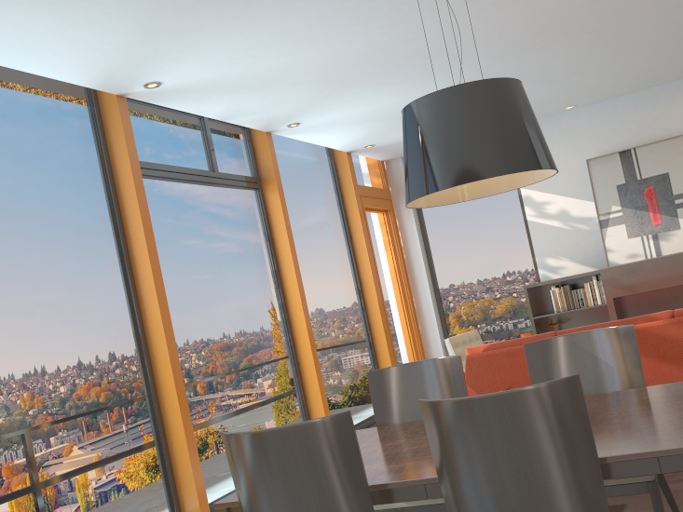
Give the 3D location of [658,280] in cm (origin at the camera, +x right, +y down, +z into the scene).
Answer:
(353, 28, 916)

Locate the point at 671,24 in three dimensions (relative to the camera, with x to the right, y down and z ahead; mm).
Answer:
(2872, -2014, 7225)

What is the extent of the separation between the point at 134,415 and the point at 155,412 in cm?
20

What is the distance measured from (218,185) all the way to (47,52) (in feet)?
8.33

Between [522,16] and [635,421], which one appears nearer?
[635,421]

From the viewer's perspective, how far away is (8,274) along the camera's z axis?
496 cm

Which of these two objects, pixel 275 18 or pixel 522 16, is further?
pixel 522 16

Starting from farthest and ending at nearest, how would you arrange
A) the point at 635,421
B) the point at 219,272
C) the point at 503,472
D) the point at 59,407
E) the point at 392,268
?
the point at 392,268 → the point at 219,272 → the point at 59,407 → the point at 635,421 → the point at 503,472

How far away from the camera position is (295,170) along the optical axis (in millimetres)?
8909

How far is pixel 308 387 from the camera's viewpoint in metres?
7.89

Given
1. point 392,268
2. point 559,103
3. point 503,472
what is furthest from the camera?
point 392,268

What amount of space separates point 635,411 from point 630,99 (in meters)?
7.82

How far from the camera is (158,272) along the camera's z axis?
5.98 metres

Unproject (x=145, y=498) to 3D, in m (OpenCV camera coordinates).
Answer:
(-1.33, 1.65, 5.59)

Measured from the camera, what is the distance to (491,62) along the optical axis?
7.24m

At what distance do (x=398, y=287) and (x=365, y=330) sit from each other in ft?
4.09

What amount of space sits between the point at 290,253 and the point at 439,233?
3.50m

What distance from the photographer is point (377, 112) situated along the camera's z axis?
818cm

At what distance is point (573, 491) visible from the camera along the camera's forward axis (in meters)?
2.20

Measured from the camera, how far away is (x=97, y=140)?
5.99m

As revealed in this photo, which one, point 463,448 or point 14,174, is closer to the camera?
point 463,448

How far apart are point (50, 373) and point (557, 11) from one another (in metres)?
4.40

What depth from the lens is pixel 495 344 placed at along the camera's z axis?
5.77 m
